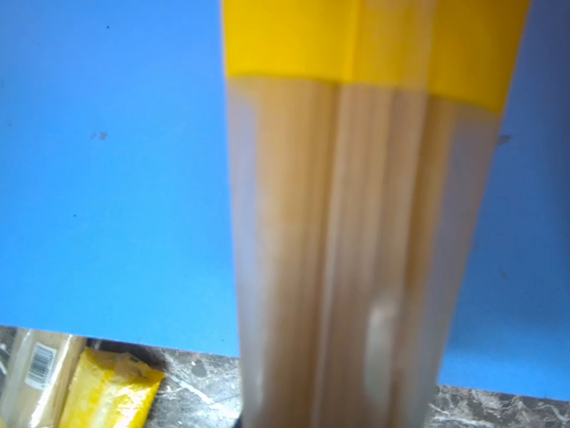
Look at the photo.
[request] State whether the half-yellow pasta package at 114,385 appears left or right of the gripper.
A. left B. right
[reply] A. left
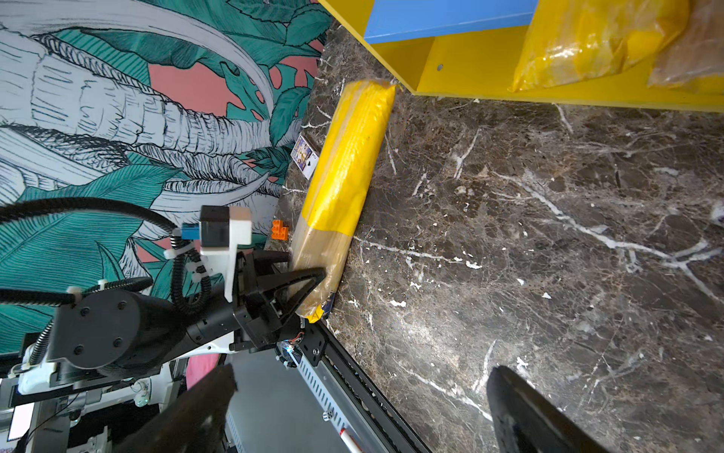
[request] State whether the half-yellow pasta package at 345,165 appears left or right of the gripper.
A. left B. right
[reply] A. left
